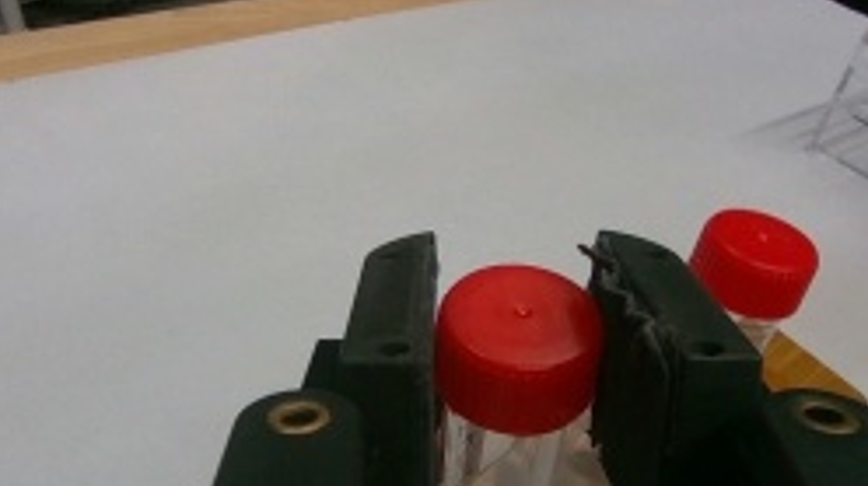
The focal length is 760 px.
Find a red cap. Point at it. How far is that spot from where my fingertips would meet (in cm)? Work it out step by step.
Where the fingertips would meet: at (509, 324), depth: about 11.4 cm
Red cap: at (519, 333), depth: about 8.4 cm
Ahead = object depth - fingertip depth = 8.4 - 11.4 = -3.0 cm
Right of the fingertips: about -0.1 cm
Down from the fingertips: about -0.1 cm
Total distance = sqrt(ahead^2 + right^2 + down^2) = sqrt((-3.0)^2 + (-0.1)^2 + (-0.1)^2) = 3.0 cm
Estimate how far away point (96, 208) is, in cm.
32.5
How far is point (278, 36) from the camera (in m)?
0.464
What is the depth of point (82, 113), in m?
0.376
